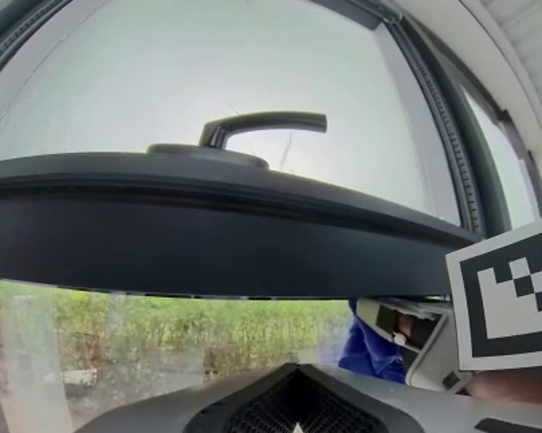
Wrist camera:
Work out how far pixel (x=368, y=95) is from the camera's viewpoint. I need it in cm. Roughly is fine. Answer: 38
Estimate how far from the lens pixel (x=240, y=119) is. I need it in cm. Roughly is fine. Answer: 21
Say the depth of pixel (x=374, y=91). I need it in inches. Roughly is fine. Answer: 15
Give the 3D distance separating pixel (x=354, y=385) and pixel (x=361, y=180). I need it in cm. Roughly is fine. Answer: 28
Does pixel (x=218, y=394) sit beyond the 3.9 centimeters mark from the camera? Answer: yes
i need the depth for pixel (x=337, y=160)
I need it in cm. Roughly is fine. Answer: 29
